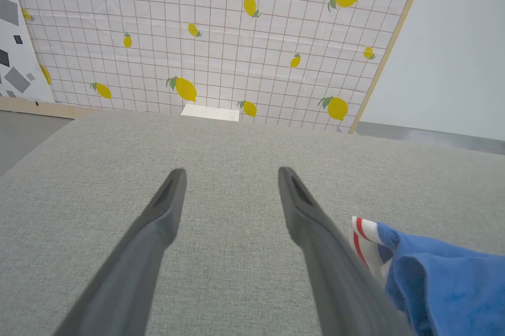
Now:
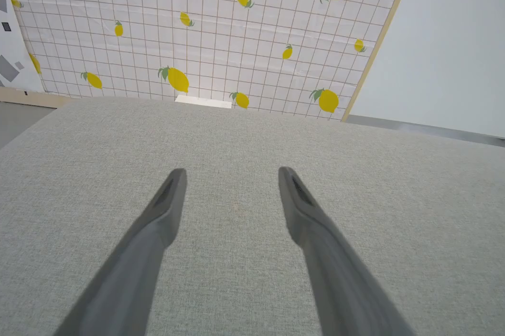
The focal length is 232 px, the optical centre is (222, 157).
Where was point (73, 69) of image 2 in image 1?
[83, 80]
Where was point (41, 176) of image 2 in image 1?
[52, 199]
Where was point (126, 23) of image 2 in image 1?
[135, 34]
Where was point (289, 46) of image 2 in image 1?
[297, 54]
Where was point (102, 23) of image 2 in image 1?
[111, 35]
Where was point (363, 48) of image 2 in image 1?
[373, 56]
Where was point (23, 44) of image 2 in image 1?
[34, 56]
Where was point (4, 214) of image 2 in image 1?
[15, 239]
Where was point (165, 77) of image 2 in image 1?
[173, 87]
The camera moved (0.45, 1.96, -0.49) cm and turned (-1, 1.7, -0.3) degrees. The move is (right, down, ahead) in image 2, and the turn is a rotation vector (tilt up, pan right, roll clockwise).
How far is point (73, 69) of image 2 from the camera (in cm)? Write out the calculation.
Same point in image 1: (83, 80)
Lens distortion: small
Without the rotation = (83, 80) rotated by (1, -1.7, 0.3) degrees = (73, 73)
Shift in y = 73 - 69 = 4 px, too small to triangulate
Estimated depth ≈ 91.4 cm
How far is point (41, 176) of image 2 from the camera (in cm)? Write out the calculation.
Same point in image 1: (52, 199)
Lens distortion: small
Without the rotation = (52, 199) rotated by (1, -1.7, 0.3) degrees = (42, 195)
Shift in y = 195 - 176 = 19 px
Pixels from centre = 195 - 157 = 38 px
Depth = (focal length · move down - pixels from centre · move ahead) / shift = (232 · 1.96 - 38 · (-0.49)) / 19 = (454.72 - (-18.62)) / 19 = 473.34 / 19 = 24.9 cm
